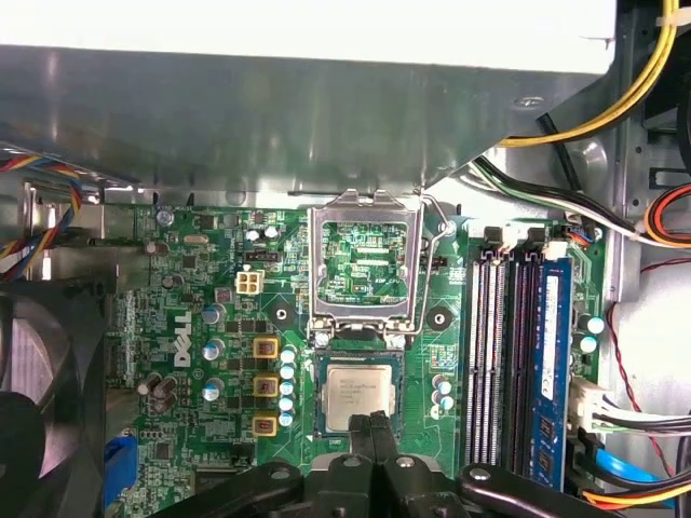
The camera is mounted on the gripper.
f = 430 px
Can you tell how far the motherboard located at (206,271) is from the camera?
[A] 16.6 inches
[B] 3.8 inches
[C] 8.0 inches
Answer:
C
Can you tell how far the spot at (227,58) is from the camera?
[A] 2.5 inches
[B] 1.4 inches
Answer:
A
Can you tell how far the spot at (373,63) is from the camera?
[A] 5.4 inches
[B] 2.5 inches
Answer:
B
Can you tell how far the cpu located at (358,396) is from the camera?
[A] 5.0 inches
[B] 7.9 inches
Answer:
B
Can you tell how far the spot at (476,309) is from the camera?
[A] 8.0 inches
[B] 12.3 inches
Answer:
A
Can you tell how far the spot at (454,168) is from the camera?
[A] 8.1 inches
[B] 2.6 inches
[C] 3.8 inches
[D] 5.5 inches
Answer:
D
